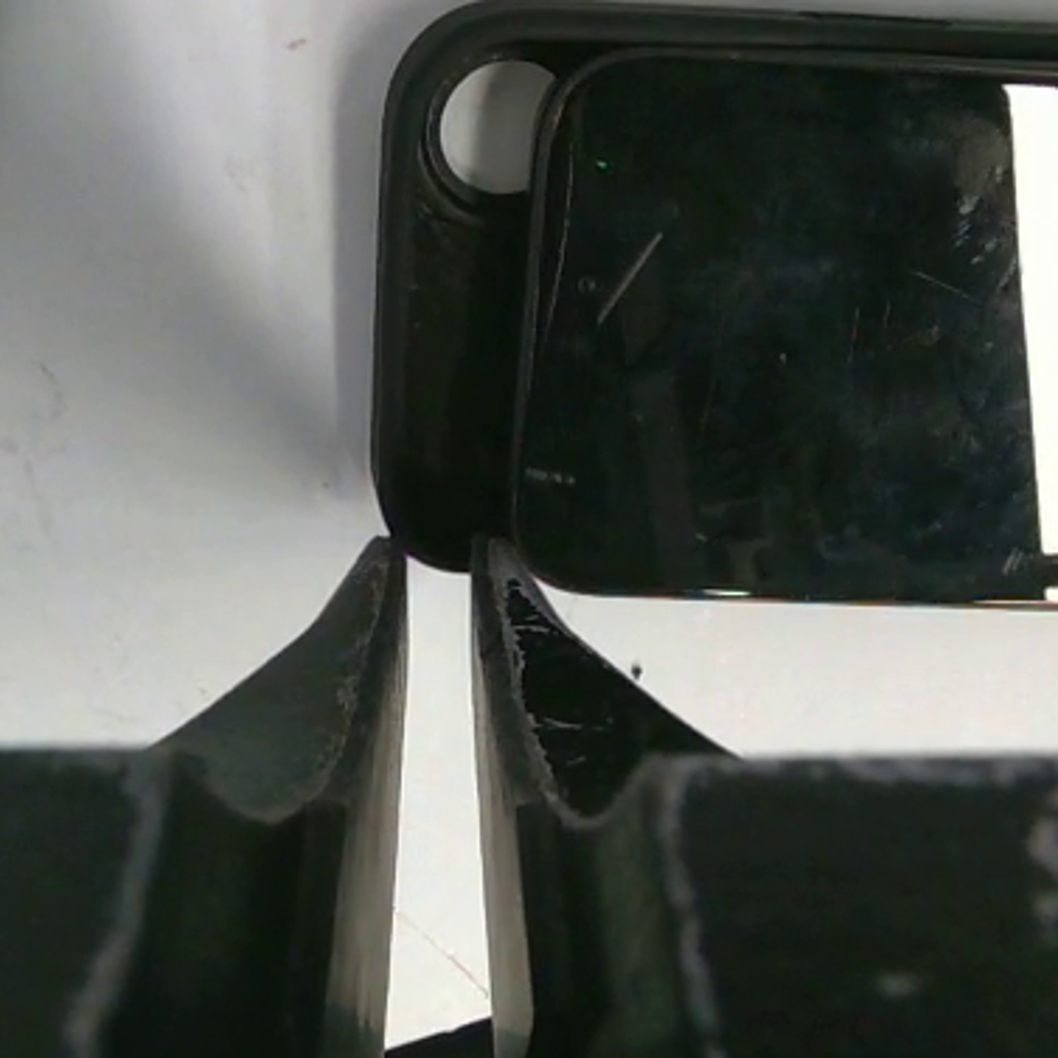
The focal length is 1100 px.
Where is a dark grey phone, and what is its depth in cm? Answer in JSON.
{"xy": [891, 324], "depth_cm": 13.4}
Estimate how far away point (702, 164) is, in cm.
12.5
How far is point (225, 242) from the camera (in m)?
0.133
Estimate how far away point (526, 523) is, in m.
0.142
